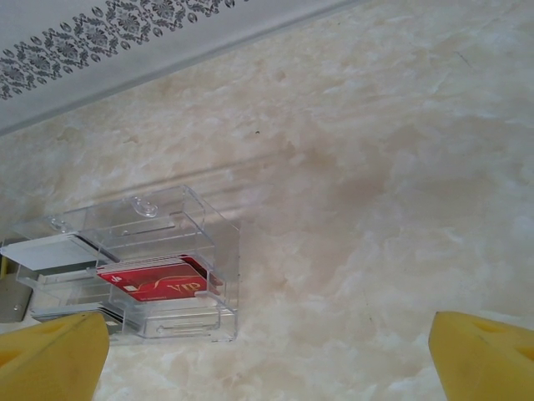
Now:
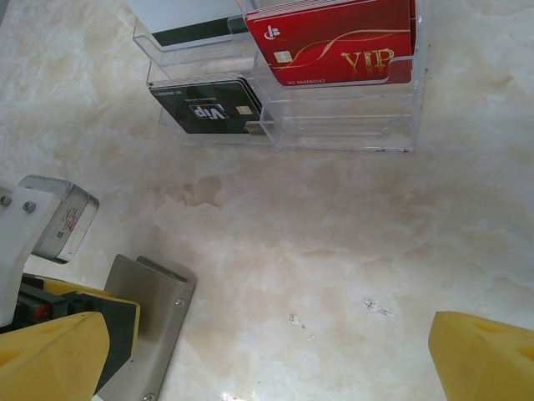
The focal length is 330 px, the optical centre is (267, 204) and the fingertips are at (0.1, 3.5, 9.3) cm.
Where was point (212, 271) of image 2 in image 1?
out of view
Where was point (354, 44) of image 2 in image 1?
[173, 281]
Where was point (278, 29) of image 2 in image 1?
[119, 277]
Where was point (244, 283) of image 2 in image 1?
out of view
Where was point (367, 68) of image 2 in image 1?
[188, 291]
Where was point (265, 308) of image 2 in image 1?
out of view
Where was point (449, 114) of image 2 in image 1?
[254, 309]
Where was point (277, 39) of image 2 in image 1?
[121, 281]
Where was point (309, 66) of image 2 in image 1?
[150, 291]
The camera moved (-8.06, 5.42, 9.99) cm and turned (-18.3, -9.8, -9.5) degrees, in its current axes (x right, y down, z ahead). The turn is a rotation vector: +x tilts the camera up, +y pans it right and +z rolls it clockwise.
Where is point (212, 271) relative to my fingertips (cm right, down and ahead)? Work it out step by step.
Same point in image 1: out of view, so can't triangulate
Depth by eye ~ 25.4 cm
Right of the camera = (x - centre x) * depth / focal length = (212 - 267) * 25.4 / 330 = -4.2 cm
Down from the camera = (y - centre y) * depth / focal length = (271 - 204) * 25.4 / 330 = 5.2 cm
From the fingertips = (right, down, depth) - fingertips = (-4.2, 5.2, 25.4) - (0.1, 3.5, 9.3) = (-4.3, 1.7, 16.1) cm
Between the fingers? no
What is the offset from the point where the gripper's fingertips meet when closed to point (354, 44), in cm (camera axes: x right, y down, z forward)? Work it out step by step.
Same point in image 1: (173, 281)
Lens distortion: small
Without the rotation = (173, 281) rotated by (18.3, 9.8, 9.5) degrees = (231, 162)
Parallax in x = 231 - 354 = -123 px
Pixels from centre = 231 - 267 = -36 px
Depth = (focal length * move right - pixels from centre * move ahead) / parallax = (330 * (-8.06) - (-36) * 9.99) / (-123) = (-2659.8 - (-359.64)) / (-123) = -2300.16 / (-123) = 18.7 cm
Right of the camera = (x - centre x) * depth / focal length = (354 - 267) * 18.7 / 330 = 4.9 cm
Down from the camera = (y - centre y) * depth / focal length = (44 - 204) * 18.7 / 330 = -9.1 cm
From the fingertips = (right, down, depth) - fingertips = (4.9, -9.1, 18.7) - (0.1, 3.5, 9.3) = (4.8, -12.6, 9.4) cm
Between the fingers? no
